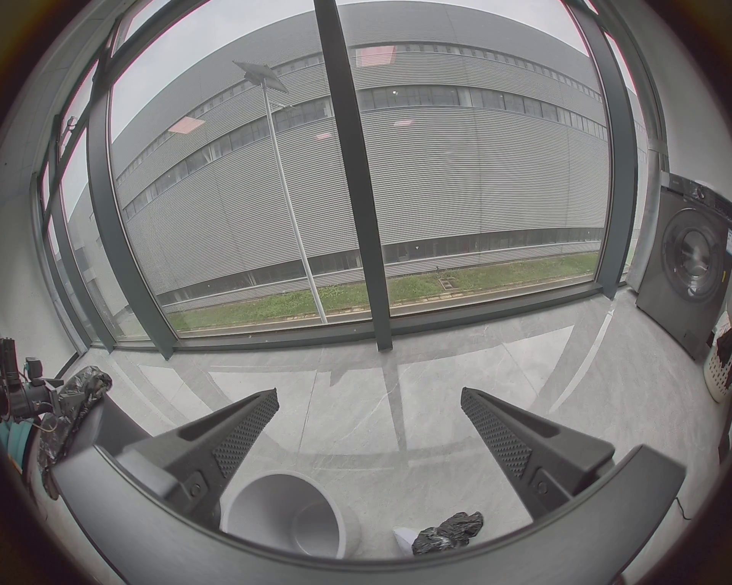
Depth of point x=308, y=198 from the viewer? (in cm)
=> 68.2
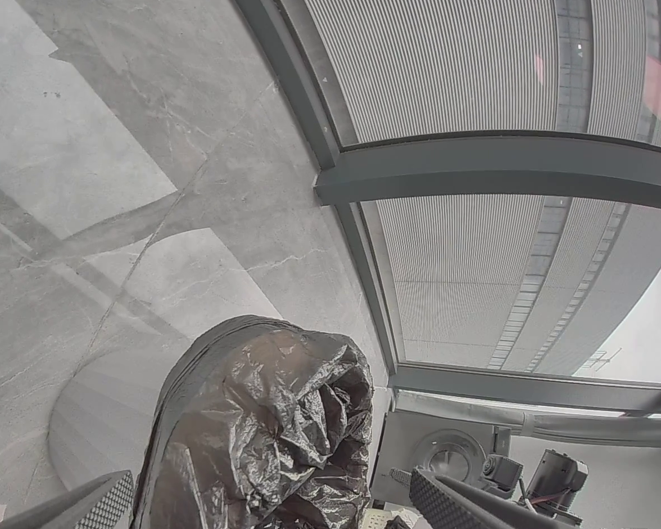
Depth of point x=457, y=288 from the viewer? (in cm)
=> 116.7
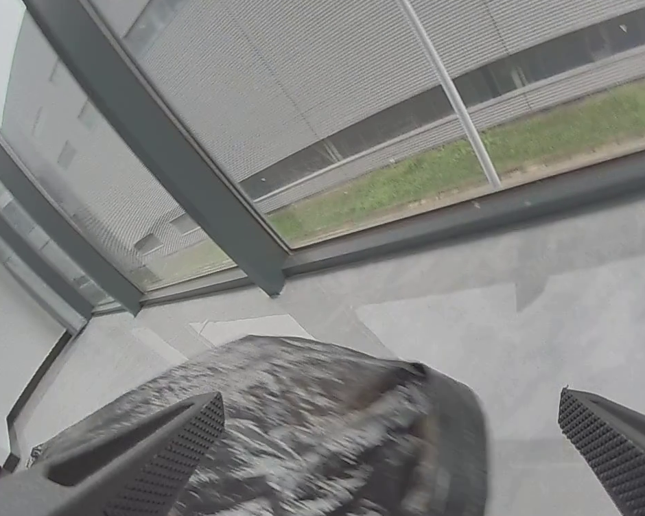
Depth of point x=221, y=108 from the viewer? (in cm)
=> 92.9
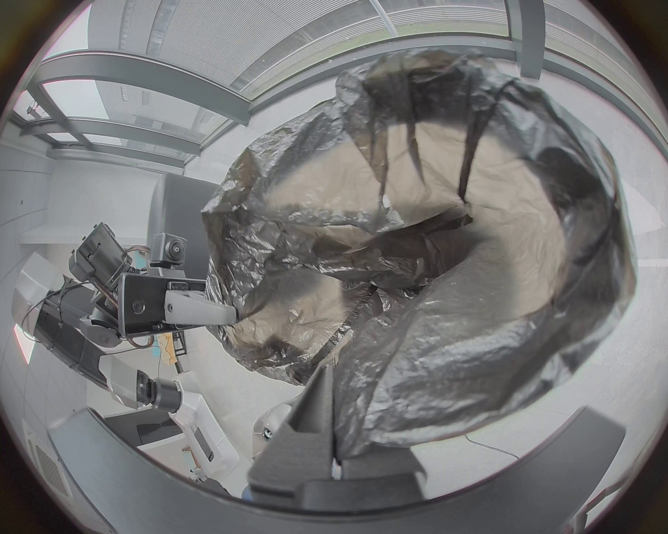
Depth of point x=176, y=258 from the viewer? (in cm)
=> 14.6
